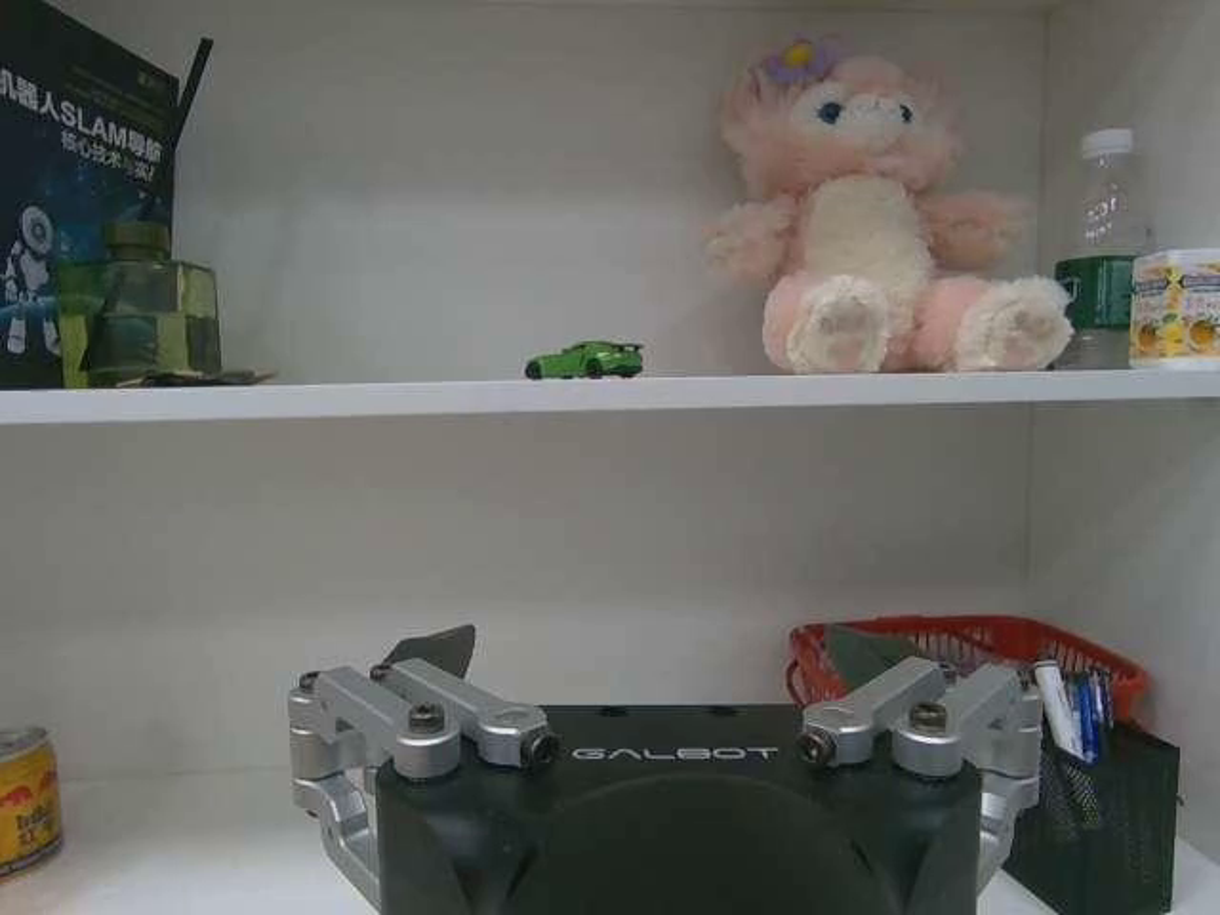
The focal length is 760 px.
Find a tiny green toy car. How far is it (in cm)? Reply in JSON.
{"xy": [595, 357], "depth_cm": 46.8}
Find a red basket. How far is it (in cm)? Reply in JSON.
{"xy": [963, 639], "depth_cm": 72.3}
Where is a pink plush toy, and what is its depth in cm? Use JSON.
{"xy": [845, 143], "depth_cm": 55.4}
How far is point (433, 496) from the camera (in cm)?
67.5
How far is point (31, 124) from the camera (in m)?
0.490
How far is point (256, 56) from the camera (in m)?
0.622
